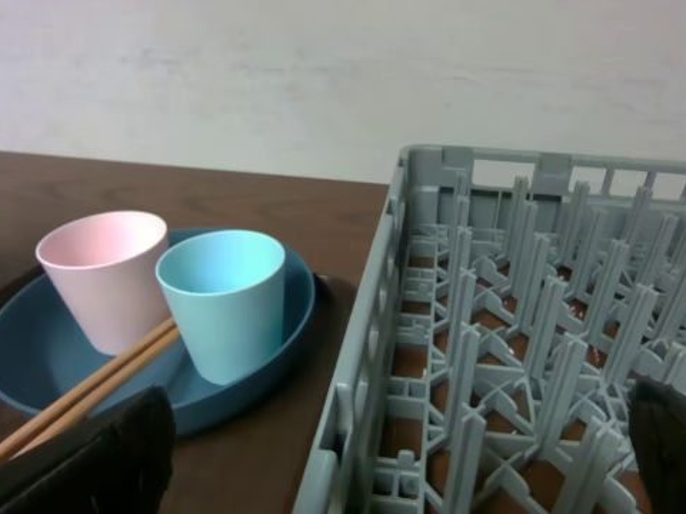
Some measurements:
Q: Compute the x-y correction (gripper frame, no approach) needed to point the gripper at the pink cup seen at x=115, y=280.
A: Left 17.2cm / down 6.1cm.
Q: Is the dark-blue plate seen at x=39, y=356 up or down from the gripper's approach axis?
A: Down.
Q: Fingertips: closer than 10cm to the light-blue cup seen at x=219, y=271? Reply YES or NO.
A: NO.
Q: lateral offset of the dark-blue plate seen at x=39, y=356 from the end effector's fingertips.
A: Left 23.4cm.
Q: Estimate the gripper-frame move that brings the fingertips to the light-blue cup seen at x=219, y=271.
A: Left 11.8cm / down 7.0cm / forward 20.8cm.
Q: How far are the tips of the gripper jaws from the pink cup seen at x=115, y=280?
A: Approx. 25.6cm.
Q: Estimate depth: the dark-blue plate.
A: Approx. 30.4cm.
